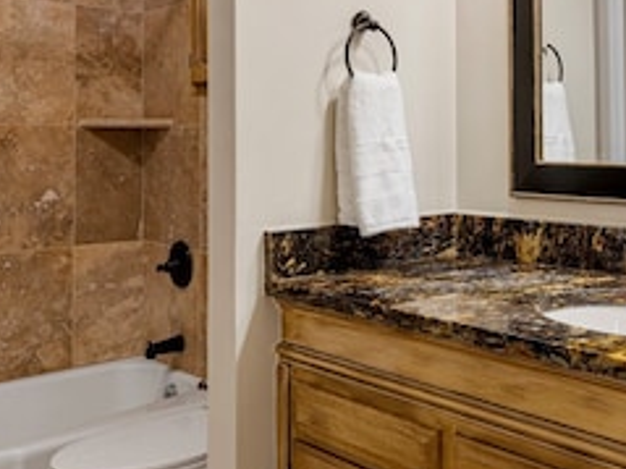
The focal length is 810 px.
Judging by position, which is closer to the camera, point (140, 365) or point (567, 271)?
point (567, 271)

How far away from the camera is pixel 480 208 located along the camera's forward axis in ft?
6.91

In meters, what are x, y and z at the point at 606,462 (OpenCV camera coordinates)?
(0.42, 0.32, 1.13)

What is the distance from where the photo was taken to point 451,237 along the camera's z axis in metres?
2.12

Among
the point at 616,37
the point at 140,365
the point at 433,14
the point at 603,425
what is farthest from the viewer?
the point at 140,365

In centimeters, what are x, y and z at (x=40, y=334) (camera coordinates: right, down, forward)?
(-97, 35, 328)

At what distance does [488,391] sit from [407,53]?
100 cm

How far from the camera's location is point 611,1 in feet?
5.65

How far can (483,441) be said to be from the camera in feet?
4.37

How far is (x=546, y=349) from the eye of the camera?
3.90 ft

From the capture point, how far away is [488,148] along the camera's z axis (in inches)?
81.4

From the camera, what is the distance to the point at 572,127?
186cm

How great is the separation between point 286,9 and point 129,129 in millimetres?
1712

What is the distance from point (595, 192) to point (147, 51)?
2138 millimetres

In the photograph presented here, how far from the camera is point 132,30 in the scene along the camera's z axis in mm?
3373

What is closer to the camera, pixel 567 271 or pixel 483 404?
pixel 483 404

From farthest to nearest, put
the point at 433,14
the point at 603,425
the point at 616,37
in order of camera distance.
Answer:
the point at 433,14 → the point at 616,37 → the point at 603,425

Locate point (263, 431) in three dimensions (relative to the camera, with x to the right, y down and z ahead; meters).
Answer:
(-0.09, 0.42, 1.86)

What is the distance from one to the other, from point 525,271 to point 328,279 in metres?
0.46

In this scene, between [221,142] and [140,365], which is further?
[140,365]

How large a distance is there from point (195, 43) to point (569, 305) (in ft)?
5.33

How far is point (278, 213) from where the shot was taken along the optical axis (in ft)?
5.97

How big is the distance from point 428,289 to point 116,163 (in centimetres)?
204
